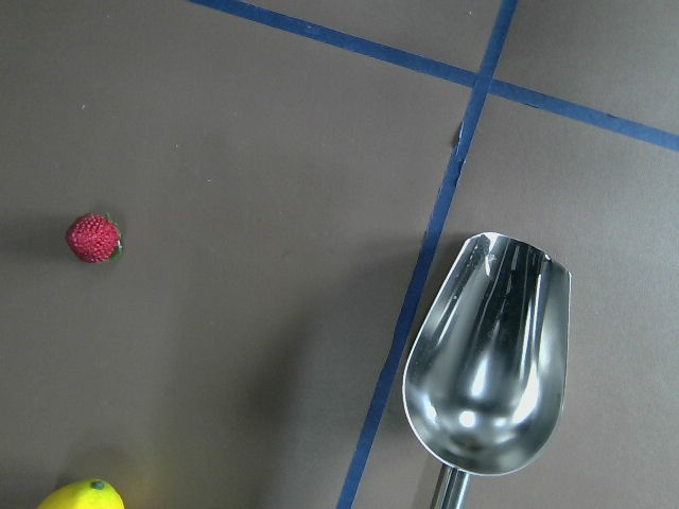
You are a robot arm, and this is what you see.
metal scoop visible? Yep.
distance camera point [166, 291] About 0.339 metres.
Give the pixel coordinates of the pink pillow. I don't see a pink pillow.
